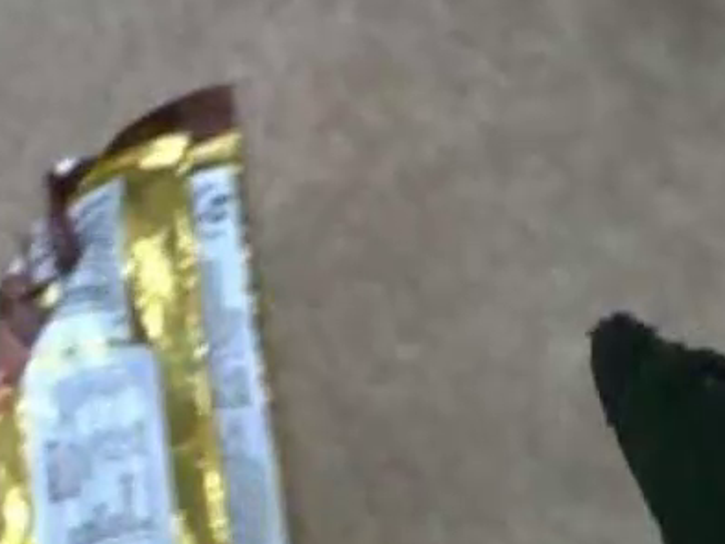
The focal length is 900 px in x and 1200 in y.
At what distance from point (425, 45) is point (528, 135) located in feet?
0.112

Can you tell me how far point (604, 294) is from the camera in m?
0.245

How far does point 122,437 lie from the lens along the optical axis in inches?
7.81

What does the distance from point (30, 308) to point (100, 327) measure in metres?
0.021

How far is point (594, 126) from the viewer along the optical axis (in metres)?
0.263

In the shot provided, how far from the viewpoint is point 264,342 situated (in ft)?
0.744

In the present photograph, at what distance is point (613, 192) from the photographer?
256 millimetres

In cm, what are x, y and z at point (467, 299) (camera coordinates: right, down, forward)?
(2.5, 0.6, 23.9)

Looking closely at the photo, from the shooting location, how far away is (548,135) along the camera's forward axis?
0.852 ft

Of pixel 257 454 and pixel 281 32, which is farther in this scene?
pixel 281 32

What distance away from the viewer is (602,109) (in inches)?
10.44

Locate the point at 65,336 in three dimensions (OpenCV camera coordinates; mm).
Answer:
(-71, 11, 206)

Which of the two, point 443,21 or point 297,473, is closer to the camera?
point 297,473

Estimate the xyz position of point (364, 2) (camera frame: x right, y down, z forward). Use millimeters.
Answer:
(-1, -58, 268)

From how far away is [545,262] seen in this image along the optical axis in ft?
0.807

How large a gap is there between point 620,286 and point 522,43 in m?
0.059

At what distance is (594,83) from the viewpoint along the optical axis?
0.268 metres

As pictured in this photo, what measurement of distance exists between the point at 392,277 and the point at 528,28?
2.85 inches

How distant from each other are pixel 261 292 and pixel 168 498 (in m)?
0.052

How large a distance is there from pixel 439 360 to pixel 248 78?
0.260 feet
